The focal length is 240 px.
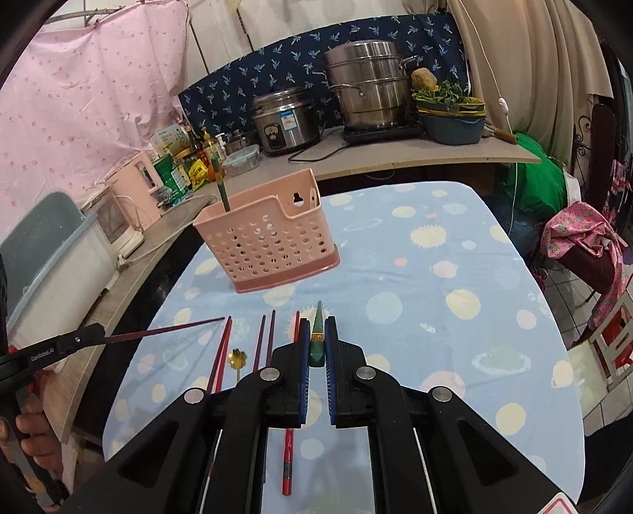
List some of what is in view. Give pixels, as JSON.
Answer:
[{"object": "green chopstick", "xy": [317, 336]}]

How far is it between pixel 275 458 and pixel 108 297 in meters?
0.535

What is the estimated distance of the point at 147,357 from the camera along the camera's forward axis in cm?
34.8

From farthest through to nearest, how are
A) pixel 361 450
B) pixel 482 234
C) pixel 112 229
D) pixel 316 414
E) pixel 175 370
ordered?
1. pixel 112 229
2. pixel 482 234
3. pixel 175 370
4. pixel 316 414
5. pixel 361 450

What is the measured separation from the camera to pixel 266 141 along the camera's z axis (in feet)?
2.831

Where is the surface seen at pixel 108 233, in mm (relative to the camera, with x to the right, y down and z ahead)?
(-786, -122, 661)

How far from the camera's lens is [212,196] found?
2.399 feet

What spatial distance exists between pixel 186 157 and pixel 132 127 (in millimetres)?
326

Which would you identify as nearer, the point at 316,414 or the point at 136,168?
the point at 316,414

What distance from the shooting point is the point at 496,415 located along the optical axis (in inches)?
6.14

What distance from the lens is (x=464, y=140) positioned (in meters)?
0.580

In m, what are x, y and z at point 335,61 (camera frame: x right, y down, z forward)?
(0.056, -0.661, 0.590)

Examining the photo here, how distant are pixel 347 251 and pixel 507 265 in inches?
10.27

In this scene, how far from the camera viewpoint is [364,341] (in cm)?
27.4

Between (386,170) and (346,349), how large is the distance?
25.69 inches

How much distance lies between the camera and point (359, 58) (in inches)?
21.32

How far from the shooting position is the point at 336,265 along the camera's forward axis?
386 mm

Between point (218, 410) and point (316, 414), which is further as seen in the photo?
point (316, 414)
